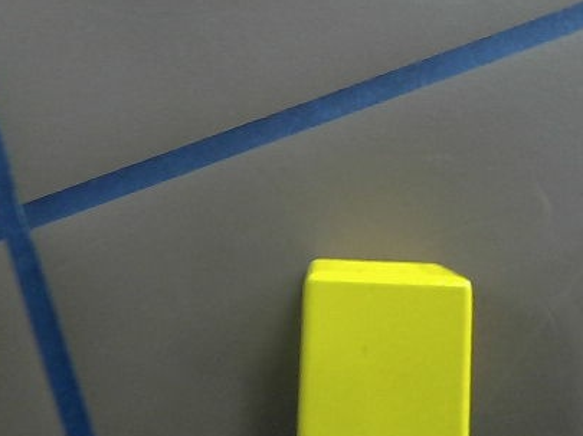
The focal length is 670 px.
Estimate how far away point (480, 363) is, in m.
0.243
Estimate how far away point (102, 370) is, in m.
0.240
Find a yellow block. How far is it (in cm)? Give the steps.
Position in the image: (385, 325)
Endpoints: (302, 352), (470, 359)
Size in the image = √((470 − 302)² + (359 − 352)²) = 168 px
Physical size ≈ 4.9 cm
Depth = focal length × physical size / size in the image = 670 × 4.9 / 168 = 19.5 cm
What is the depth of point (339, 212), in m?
0.247
